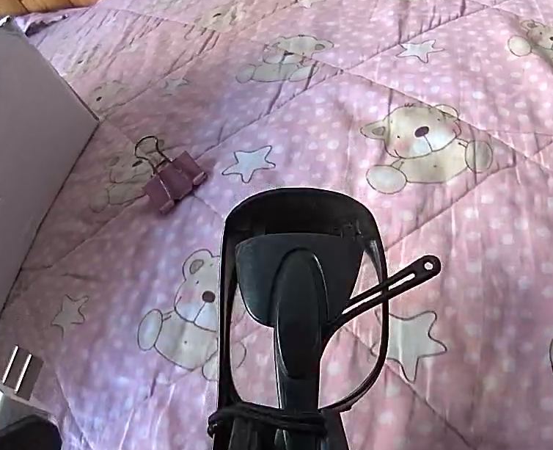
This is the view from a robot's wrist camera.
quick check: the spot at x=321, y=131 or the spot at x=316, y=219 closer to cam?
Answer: Pretty sure it's the spot at x=316, y=219.
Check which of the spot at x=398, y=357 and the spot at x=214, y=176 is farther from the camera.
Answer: It would be the spot at x=214, y=176.
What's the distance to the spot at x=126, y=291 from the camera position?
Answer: Looks like 0.227 meters.
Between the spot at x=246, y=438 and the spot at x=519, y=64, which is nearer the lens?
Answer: The spot at x=246, y=438 is the nearer one.
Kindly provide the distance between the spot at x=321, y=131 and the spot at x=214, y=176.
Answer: roughly 0.064 meters
